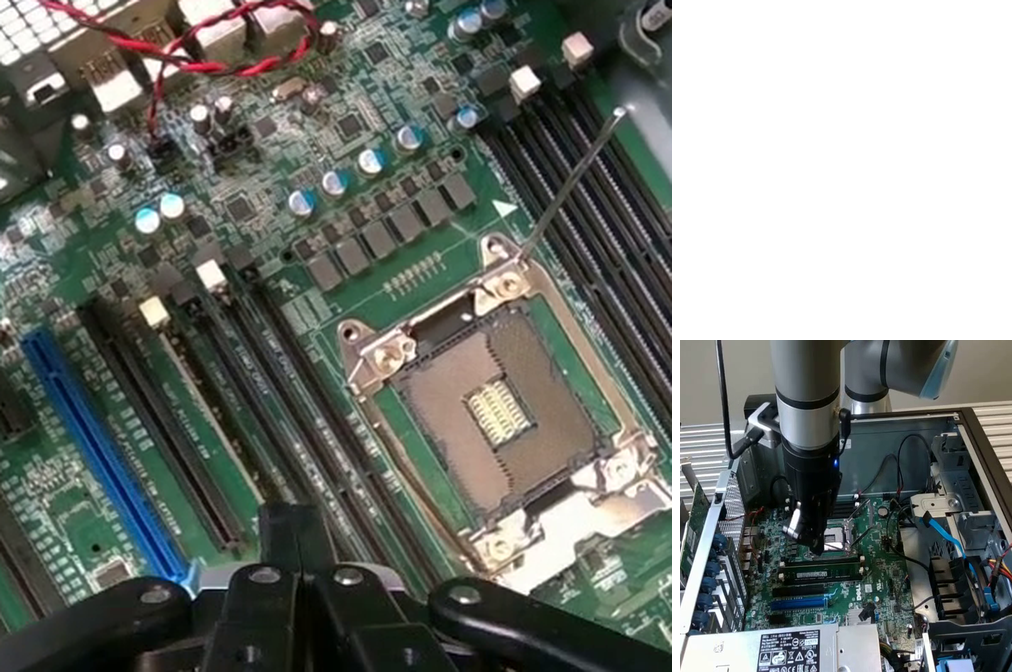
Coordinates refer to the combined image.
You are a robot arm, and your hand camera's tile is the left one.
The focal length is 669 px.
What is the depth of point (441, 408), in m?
0.217
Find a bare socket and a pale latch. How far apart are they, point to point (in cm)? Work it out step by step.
Bare socket: pixel (496, 414), depth ≈ 21.9 cm
Pale latch: pixel (152, 312), depth ≈ 20.1 cm
Offset in the image plane ≈ 11.6 cm
Depth offset = 21.9 − 20.1 = 1.8 cm
Total distance = √(offset in the image plane² + depth offset²) = √(11.6² + 1.8²) = 11.7 cm
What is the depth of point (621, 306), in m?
0.220
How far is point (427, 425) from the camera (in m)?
0.216
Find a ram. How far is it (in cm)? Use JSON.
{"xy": [224, 418], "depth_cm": 21.7}
